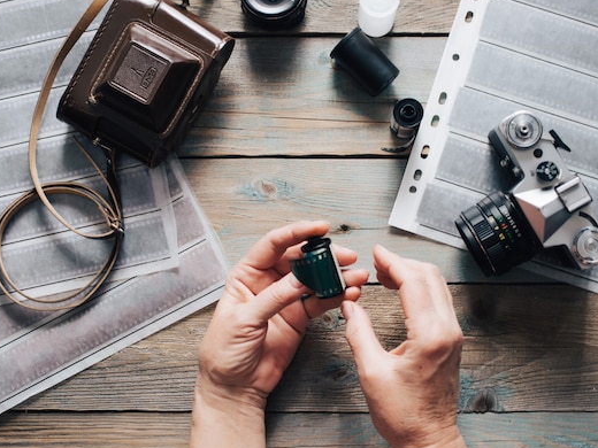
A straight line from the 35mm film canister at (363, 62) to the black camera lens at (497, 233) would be 17.7 centimetres long.
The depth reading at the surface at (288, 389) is 82.6 centimetres.
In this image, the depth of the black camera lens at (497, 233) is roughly 76.9 centimetres.
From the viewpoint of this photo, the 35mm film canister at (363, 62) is 80.7 centimetres away.
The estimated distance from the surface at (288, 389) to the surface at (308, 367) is 2.6 centimetres.
